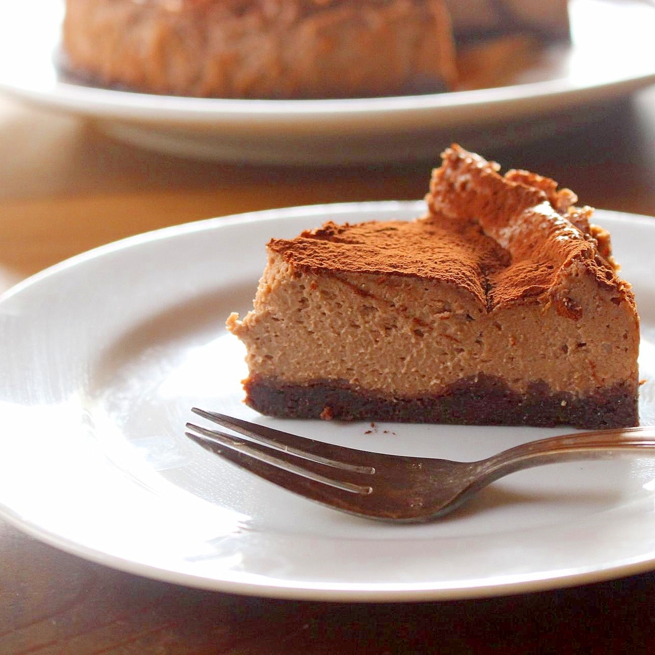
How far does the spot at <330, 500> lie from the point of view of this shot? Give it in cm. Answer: 29.7 cm
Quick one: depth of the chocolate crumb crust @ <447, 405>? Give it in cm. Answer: 34.3 cm
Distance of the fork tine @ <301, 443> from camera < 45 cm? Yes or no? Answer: yes
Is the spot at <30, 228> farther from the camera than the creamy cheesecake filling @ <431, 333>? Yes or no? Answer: yes
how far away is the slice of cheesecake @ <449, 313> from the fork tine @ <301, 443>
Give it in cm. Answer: 4.3 cm
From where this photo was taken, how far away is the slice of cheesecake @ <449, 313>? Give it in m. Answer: 0.334 m
